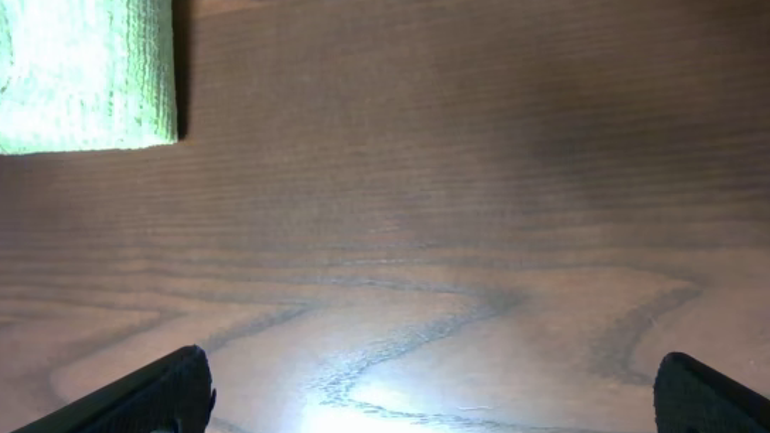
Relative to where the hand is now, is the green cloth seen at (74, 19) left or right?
Left
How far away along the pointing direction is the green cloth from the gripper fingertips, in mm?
Roughly 197 mm
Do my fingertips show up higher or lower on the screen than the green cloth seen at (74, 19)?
Lower
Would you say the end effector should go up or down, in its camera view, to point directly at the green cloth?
Up
